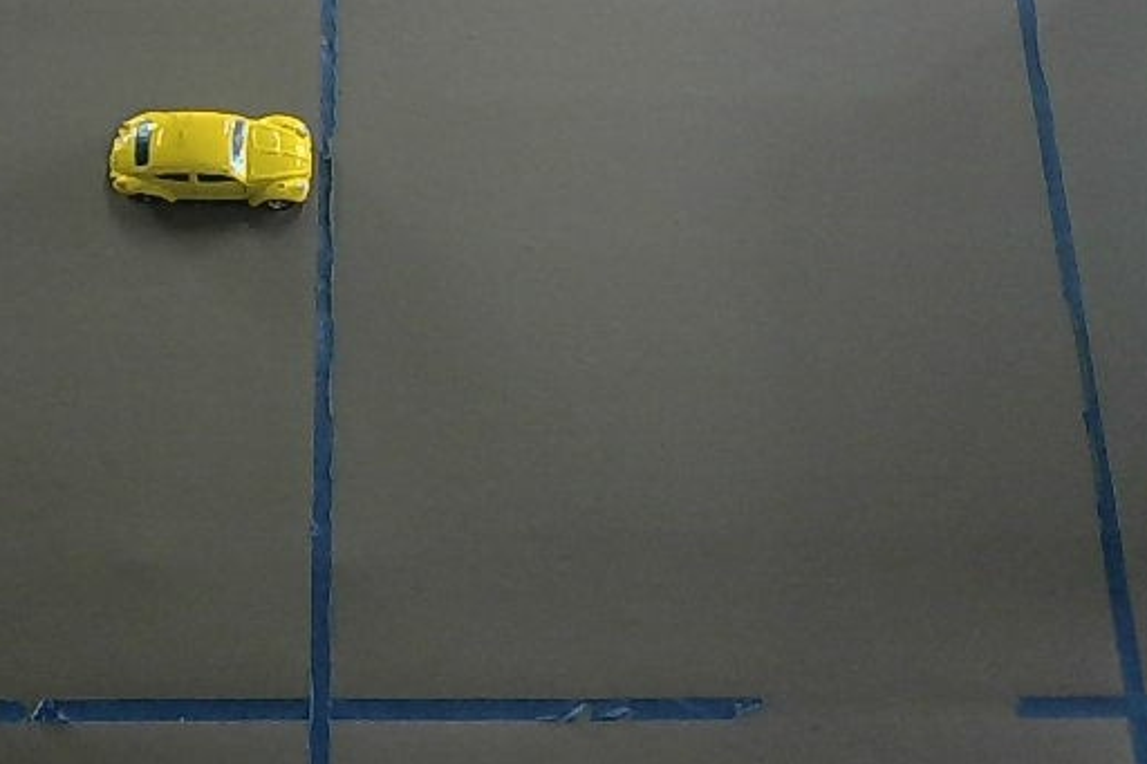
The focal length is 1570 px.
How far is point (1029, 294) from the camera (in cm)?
83.1
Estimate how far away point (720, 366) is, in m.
0.819
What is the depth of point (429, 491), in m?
0.795
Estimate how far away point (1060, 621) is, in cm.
77.5
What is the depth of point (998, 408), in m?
0.814
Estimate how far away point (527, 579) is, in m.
0.783
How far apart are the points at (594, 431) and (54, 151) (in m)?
0.327
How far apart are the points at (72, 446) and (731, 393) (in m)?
0.341
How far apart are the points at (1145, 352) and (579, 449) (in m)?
0.305
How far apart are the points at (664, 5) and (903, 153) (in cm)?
15.5
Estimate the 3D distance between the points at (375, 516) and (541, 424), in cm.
9.7
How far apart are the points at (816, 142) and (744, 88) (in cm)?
4.9
